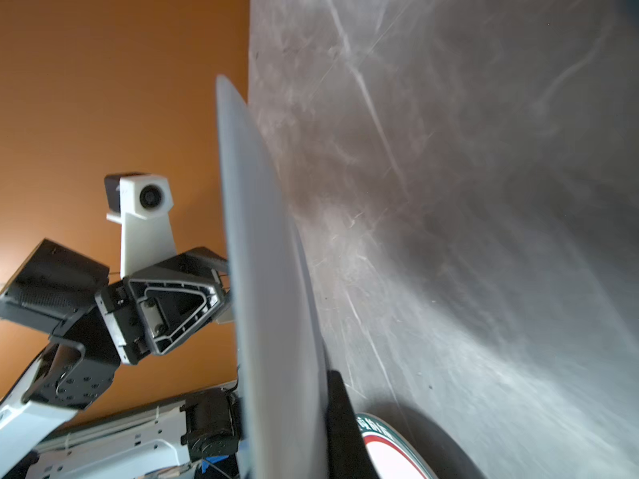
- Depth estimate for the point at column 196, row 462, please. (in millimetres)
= 61
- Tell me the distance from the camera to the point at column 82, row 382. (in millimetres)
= 266
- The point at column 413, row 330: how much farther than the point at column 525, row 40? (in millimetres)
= 71
